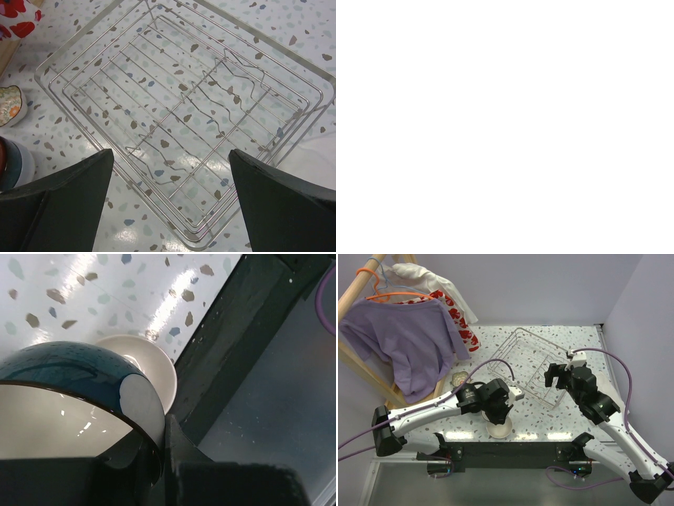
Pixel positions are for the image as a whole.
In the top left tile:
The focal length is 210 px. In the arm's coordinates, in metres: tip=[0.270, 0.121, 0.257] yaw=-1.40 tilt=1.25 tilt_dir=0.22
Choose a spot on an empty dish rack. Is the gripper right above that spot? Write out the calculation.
Empty dish rack: pixel (172, 112)
Spot straight below the gripper: (193, 187)
Gap right in the image ≈ -0.035 m
Gap up in the image ≈ 0.148 m
Image right, in the arm's axes = (cos(yaw), sin(yaw)) = (cos(-1.40), sin(-1.40)) = (0.170, -0.985)
Image up, in the arm's axes = (-sin(yaw), cos(yaw)) = (0.985, 0.170)
Move = gap right · image right + gap up · image up = -0.035 · (0.170, -0.985) + 0.148 · (0.985, 0.170) = (0.140, 0.060) m
Goal = tip + move = (0.270, 0.121) + (0.140, 0.060) = (0.410, 0.181) m
Distance to move = √(0.140² + 0.060²) = 0.152 m
Lined up (within 0.02 m)? 0.152 ≥ 0.02, so no
